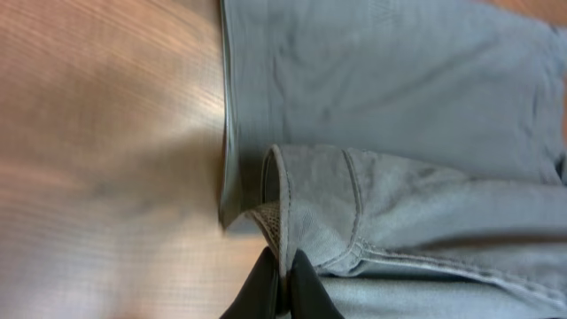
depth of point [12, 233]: 21.5 cm.
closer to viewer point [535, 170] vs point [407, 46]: Point [407, 46].
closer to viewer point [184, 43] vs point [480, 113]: Point [184, 43].
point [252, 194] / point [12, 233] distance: 18.6 cm.
